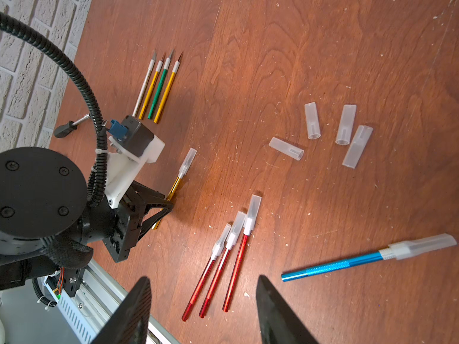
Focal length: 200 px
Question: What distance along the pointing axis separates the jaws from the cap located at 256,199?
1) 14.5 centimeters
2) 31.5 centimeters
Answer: 1) 14.5 centimeters

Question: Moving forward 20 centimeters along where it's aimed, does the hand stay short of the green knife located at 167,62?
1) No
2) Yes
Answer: 2) Yes

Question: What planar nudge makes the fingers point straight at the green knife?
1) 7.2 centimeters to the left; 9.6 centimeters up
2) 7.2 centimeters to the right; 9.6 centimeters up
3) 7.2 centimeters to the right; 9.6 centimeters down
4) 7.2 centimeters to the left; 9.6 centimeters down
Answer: 1) 7.2 centimeters to the left; 9.6 centimeters up

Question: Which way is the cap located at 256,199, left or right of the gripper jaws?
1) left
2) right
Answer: 2) right

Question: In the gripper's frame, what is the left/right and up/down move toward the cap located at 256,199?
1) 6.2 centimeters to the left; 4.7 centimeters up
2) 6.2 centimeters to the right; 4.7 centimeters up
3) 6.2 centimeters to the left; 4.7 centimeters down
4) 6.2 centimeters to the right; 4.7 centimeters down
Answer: 4) 6.2 centimeters to the right; 4.7 centimeters down

